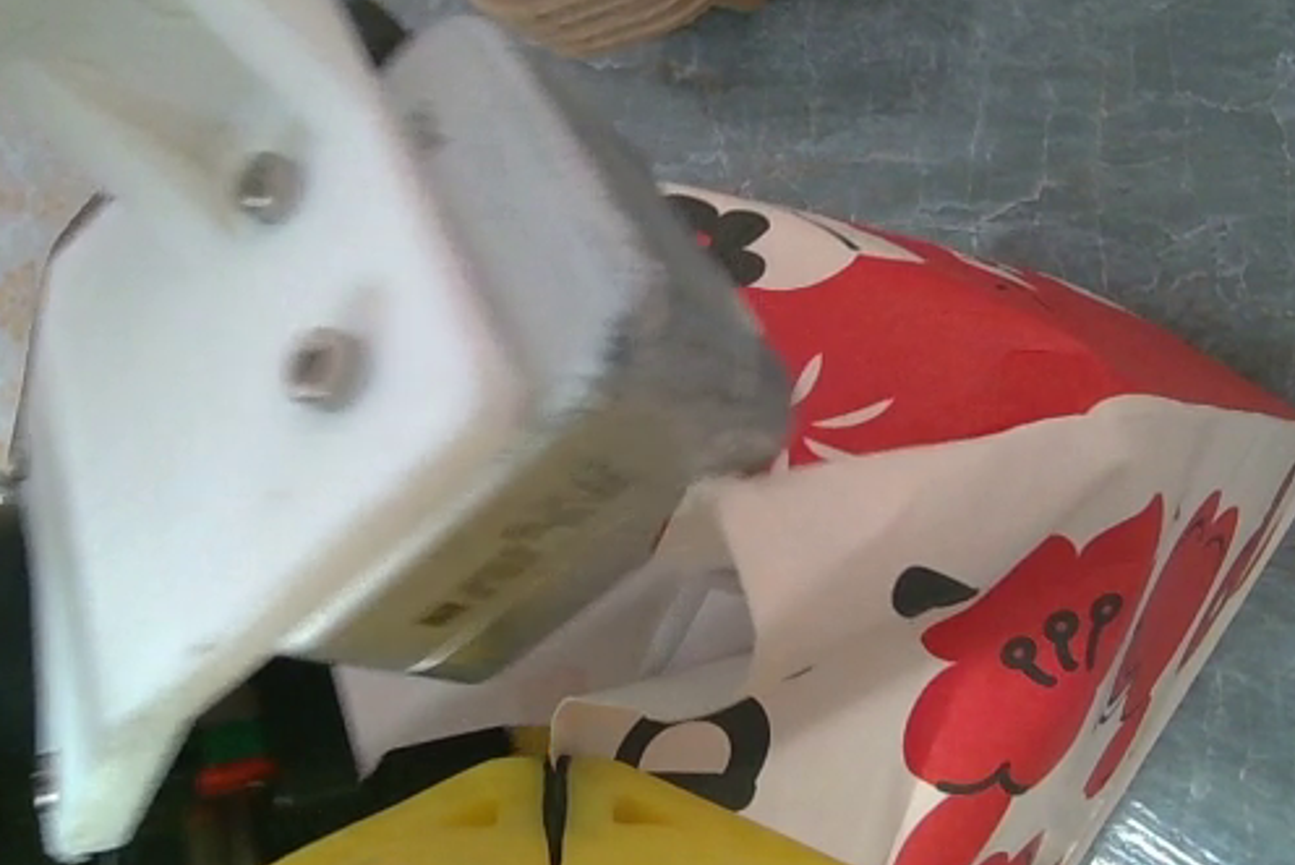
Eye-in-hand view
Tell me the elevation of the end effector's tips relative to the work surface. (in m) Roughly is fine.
about 0.25 metres
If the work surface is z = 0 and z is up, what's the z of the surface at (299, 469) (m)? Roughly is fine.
about 0.28 metres
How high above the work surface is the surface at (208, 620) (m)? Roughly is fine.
about 0.28 metres
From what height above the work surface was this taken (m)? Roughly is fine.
about 0.32 metres
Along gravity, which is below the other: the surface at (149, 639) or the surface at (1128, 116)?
the surface at (1128, 116)
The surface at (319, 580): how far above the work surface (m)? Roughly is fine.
about 0.28 metres
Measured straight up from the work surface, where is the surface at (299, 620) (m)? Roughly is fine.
about 0.28 metres
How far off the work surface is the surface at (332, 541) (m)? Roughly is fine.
about 0.28 metres
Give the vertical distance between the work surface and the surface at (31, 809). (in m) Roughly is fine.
about 0.28 metres
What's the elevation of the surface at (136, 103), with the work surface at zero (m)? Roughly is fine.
about 0.28 metres
